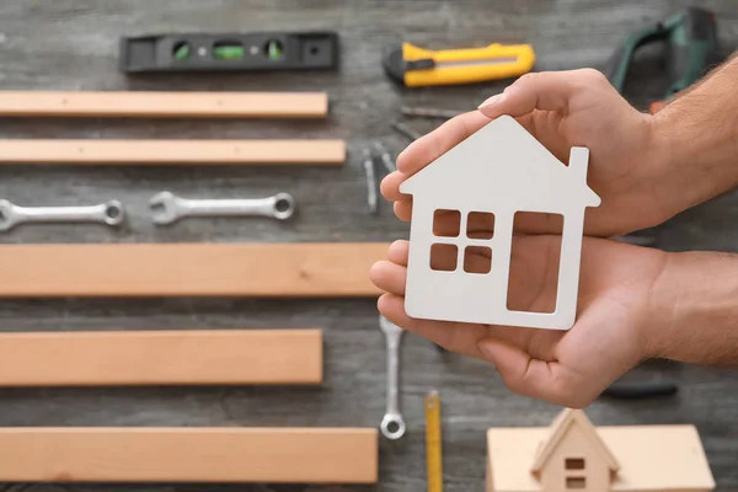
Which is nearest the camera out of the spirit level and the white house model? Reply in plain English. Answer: Measured from the camera, the closer of the spirit level and the white house model is the white house model.
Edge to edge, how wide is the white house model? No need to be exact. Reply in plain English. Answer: Width-wise, the white house model comes in at 146 millimetres.
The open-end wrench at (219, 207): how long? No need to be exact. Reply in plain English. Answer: At full length, the open-end wrench at (219, 207) measures close to 142 millimetres.
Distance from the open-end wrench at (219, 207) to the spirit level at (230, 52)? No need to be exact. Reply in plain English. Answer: Taking depth into account, the spirit level at (230, 52) and the open-end wrench at (219, 207) are 163 millimetres apart.
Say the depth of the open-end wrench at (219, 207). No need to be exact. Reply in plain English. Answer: The range from the camera to the open-end wrench at (219, 207) is 1095 millimetres.
